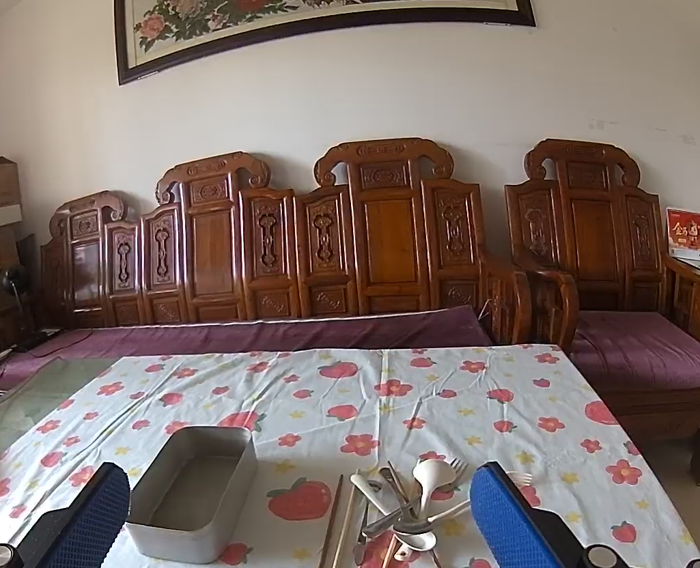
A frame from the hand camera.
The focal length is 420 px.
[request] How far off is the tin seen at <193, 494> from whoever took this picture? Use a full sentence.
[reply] The distance from the camera to the tin seen at <193, 494> is 46.7 centimeters.
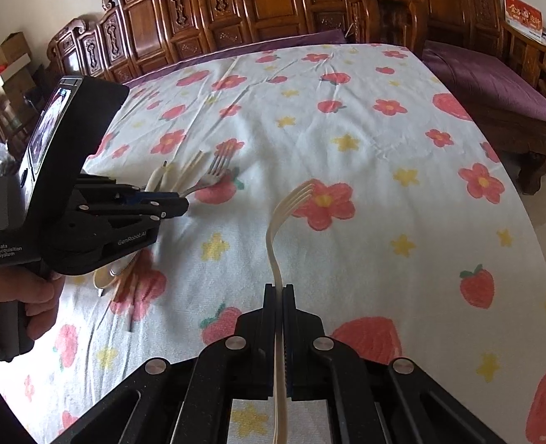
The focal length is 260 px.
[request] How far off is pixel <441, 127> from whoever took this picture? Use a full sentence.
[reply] The distance from the camera to pixel <441, 127> is 24.3 centimeters.
